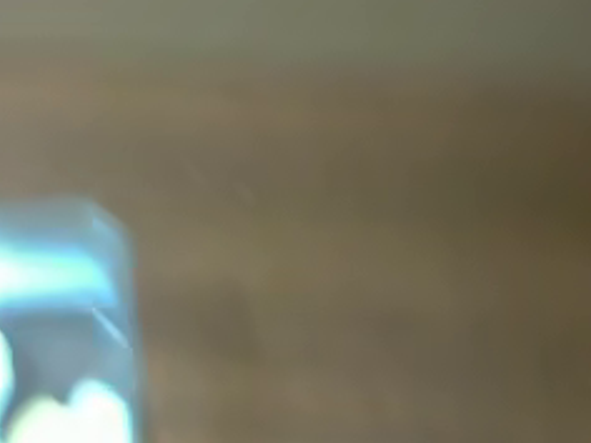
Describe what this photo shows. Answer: The photo is very blurry and mostly shows a plain brown surface, with a grey-green band along the top. At the lower left there is a shiny, pale blue object with bright glowing patches, cut off by the edge of the photo.
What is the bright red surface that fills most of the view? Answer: The surface is brown, not bright red.
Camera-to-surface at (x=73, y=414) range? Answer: 499 mm.
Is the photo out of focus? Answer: Yes, it's very blurry.
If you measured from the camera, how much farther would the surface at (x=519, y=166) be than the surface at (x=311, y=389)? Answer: 105 mm.
